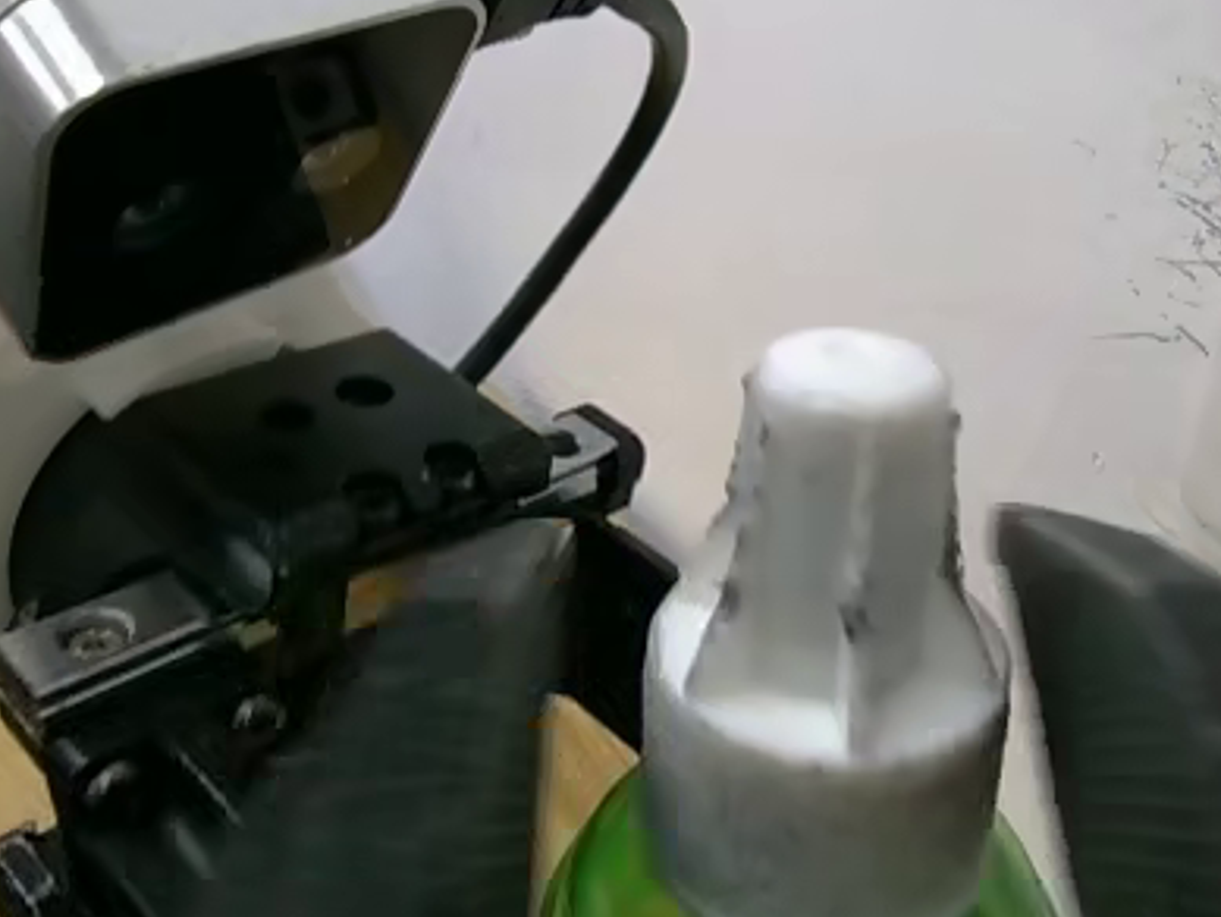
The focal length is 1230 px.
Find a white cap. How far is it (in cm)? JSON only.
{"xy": [820, 670], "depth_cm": 8.3}
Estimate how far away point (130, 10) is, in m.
0.086
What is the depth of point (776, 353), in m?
0.085
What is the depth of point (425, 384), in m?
0.140
